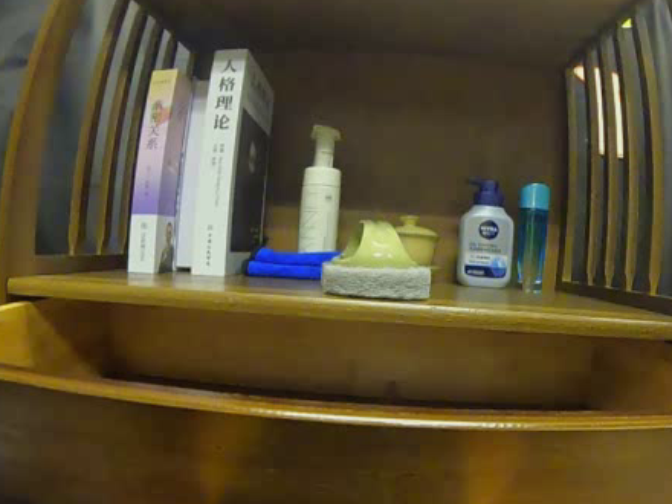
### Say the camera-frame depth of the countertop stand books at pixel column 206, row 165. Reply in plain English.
Roughly 47.3 centimeters.

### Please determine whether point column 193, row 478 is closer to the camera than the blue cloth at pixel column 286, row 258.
yes

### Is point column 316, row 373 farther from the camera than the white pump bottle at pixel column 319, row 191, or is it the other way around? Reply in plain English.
Farther: the white pump bottle at pixel column 319, row 191

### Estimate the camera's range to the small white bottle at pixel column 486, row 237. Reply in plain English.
It's about 54.9 centimeters away.

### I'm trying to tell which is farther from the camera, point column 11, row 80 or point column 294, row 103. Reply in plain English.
That would be point column 11, row 80.

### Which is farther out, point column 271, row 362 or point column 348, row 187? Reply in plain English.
Point column 348, row 187 is more distant.

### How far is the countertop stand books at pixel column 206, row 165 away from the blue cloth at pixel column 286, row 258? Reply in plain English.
13.3 centimeters or so.

